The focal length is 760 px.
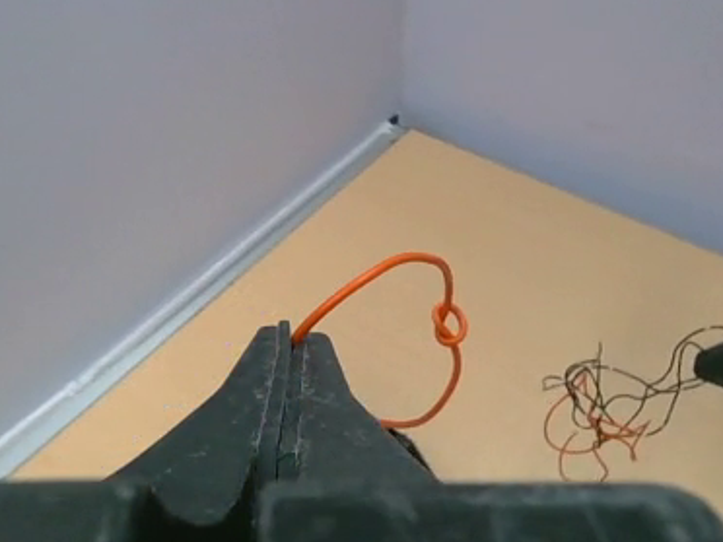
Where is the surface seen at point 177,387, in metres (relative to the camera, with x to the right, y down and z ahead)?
(-0.174, 0.110, 0.712)

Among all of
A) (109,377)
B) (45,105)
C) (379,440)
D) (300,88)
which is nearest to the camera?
(379,440)

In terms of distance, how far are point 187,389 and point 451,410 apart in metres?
0.25

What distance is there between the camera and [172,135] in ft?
2.26

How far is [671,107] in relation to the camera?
81.5cm

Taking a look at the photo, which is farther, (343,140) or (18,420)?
(343,140)

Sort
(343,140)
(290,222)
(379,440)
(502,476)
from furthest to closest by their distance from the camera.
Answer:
(343,140) > (290,222) > (502,476) > (379,440)

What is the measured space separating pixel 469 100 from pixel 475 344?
0.36m

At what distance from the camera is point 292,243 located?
33.41 inches

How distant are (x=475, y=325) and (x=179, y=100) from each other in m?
0.36

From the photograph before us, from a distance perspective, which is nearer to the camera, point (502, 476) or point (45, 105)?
point (45, 105)

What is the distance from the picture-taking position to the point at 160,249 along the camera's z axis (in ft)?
2.45

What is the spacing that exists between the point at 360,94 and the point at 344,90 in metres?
0.03

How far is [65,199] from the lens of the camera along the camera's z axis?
2.028 feet

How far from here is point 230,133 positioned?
0.76m

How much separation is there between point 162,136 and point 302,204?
25.2cm

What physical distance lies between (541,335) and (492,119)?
0.33m

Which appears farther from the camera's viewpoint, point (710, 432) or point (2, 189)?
point (710, 432)

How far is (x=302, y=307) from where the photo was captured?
2.568 ft

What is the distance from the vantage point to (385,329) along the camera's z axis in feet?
2.51

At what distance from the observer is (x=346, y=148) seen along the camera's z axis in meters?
0.96

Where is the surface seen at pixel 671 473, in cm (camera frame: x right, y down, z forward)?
(26.1, 17.1, 65.5)

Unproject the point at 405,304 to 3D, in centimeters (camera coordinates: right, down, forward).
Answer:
(4.4, 3.4, 78.8)
